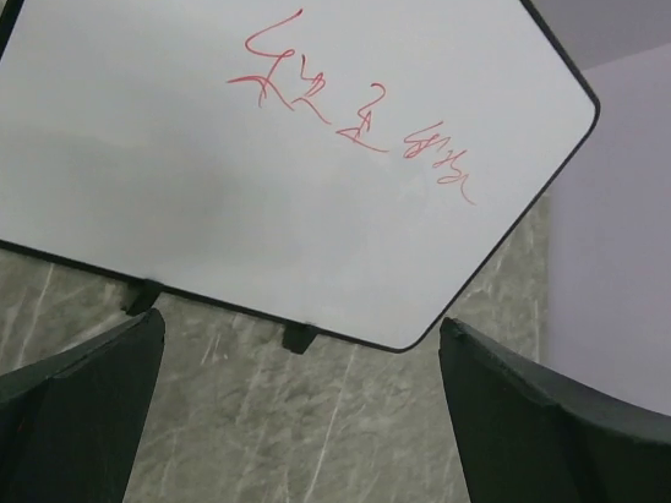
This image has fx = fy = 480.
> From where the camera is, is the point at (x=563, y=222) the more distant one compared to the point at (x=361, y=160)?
Yes.
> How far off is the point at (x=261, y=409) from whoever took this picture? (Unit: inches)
The camera is separated from the point at (x=261, y=409) by 16.3 inches.
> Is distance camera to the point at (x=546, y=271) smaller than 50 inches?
Yes.
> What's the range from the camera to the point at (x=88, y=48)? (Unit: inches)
Relative to the camera, the point at (x=88, y=48) sits at a depth of 9.1 inches.
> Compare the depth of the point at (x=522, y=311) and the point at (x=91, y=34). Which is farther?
Looking at the point at (x=522, y=311) and the point at (x=91, y=34), the one further back is the point at (x=522, y=311).
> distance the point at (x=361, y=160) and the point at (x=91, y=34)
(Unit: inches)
The vector from the point at (x=361, y=160) to the point at (x=91, y=34) has a length of 7.2 inches.
